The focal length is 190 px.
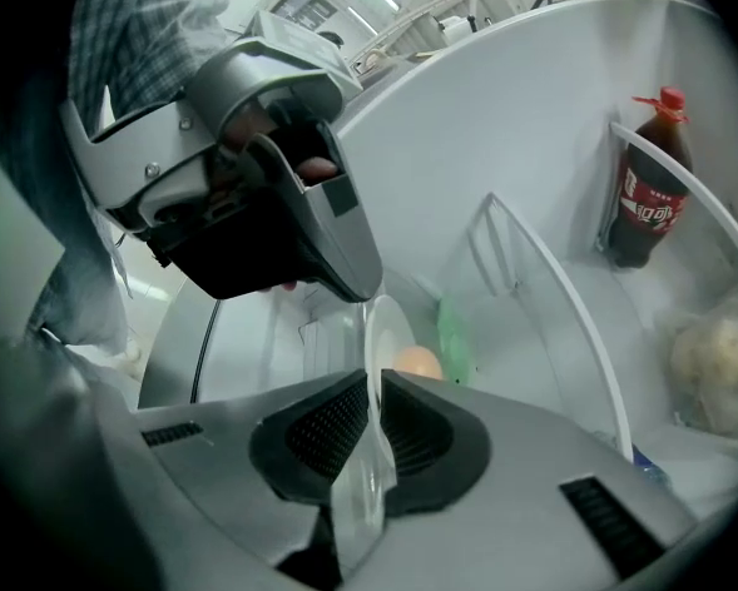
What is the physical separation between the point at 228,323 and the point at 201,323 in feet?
0.175

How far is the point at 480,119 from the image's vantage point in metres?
0.111

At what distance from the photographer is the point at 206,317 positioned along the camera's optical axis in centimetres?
22.0

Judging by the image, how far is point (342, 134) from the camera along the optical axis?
0.419ft

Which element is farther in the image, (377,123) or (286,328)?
(286,328)

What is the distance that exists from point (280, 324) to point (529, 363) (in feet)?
1.466

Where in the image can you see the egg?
(415, 362)

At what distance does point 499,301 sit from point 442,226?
10.62 inches

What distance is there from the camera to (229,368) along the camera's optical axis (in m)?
0.189

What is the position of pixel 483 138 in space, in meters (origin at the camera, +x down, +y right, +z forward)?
(-0.145, 0.106, 0.125)

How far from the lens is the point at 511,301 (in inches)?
13.81

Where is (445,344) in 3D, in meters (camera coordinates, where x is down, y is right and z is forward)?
(0.084, 0.127, 0.302)

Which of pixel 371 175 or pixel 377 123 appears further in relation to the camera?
pixel 371 175

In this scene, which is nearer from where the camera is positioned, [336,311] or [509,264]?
[336,311]

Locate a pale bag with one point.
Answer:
[719,354]

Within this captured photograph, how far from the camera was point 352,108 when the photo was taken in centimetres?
12.3

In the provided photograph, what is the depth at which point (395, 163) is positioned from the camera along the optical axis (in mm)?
151

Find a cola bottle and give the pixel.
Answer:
(644,192)

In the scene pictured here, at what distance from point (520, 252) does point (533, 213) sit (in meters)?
0.082

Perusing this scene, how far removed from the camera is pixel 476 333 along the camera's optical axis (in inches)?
15.17
